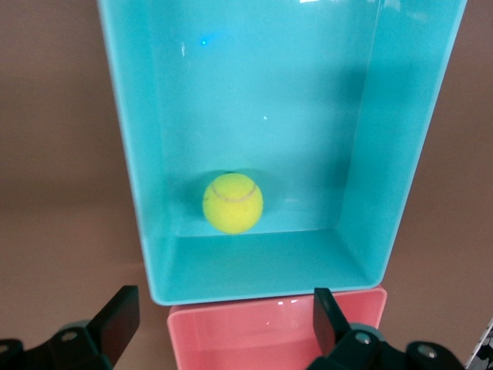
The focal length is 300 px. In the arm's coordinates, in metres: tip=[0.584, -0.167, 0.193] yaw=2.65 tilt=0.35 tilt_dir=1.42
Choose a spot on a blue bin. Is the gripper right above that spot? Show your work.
Blue bin: pixel (408, 146)
Where the gripper would land: (217, 179)
Gap right in the image ~ 0.165 m
Gap up in the image ~ 0.045 m
Image right, in the arm's axes = (cos(yaw), sin(yaw)) = (cos(2.65), sin(2.65)) = (-0.882, 0.472)
Image up, in the arm's axes = (-sin(yaw), cos(yaw)) = (-0.472, -0.882)
Move = gap right * image right + gap up * image up = 0.165 * (-0.882, 0.472) + 0.045 * (-0.472, -0.882) = (-0.167, 0.038) m
New position = tip + move = (0.584, -0.167) + (-0.167, 0.038) = (0.417, -0.129) m
Length of the move = sqrt((-0.167)**2 + 0.038**2) = 0.171 m
Lined up (within 0.02 m)? 0.171 >= 0.02, so no
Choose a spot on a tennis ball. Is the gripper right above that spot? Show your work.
Tennis ball: pixel (232, 203)
Where the gripper would land: (217, 179)
Gap right in the image ~ 0.013 m
Gap up in the image ~ -0.017 m
Image right, in the arm's axes = (cos(yaw), sin(yaw)) = (cos(2.65), sin(2.65)) = (-0.882, 0.472)
Image up, in the arm's axes = (-sin(yaw), cos(yaw)) = (-0.472, -0.882)
Move = gap right * image right + gap up * image up = 0.013 * (-0.882, 0.472) + (-0.017) * (-0.472, -0.882) = (-0.003, 0.021) m
New position = tip + move = (0.584, -0.167) + (-0.003, 0.021) = (0.581, -0.146) m
Length of the move = sqrt((-0.003)**2 + 0.021**2) = 0.021 m
Lined up (within 0.02 m)? 0.021 >= 0.02, so no
